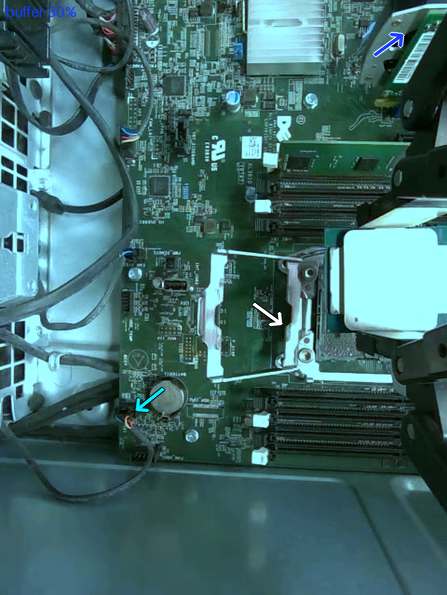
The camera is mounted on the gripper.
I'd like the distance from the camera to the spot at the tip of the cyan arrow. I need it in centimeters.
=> 21.9 centimeters
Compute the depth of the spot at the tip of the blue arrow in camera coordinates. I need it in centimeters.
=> 15.0 centimeters
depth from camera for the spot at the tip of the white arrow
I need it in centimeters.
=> 21.2 centimeters
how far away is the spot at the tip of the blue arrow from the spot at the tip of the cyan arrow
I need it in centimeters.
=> 22.5 centimeters
